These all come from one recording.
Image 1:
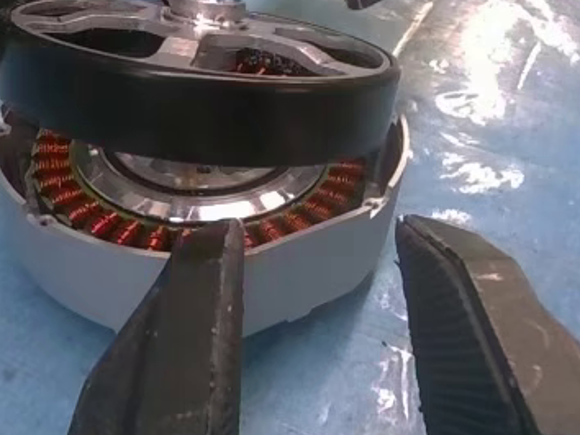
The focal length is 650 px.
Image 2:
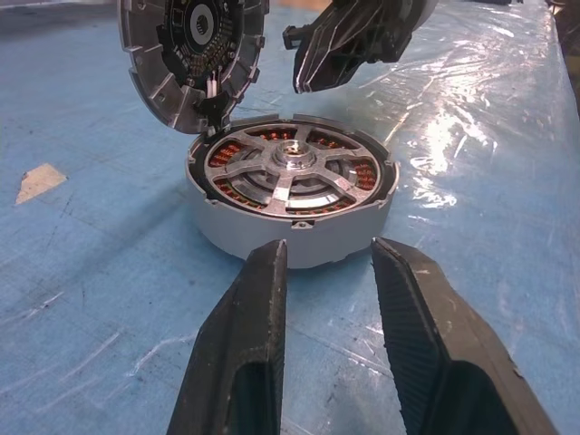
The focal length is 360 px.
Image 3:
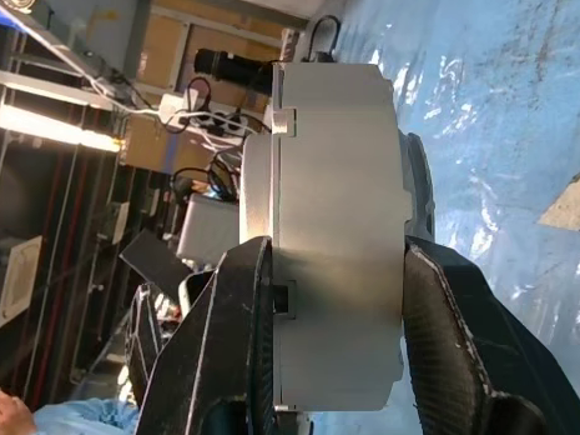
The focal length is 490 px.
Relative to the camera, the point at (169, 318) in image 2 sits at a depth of thirteen centimetres.
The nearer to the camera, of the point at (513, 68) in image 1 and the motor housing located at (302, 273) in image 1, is the motor housing located at (302, 273) in image 1.
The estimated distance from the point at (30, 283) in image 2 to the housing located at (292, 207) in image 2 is eleven centimetres.
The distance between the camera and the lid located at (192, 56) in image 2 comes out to sixteen centimetres.
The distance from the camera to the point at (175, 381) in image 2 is twelve centimetres.
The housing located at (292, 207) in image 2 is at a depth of fifteen centimetres.
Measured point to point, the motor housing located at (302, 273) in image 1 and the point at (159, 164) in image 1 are four centimetres apart.
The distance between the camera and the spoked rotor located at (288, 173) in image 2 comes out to sixteen centimetres.
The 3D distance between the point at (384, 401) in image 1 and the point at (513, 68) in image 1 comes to sixteen centimetres.
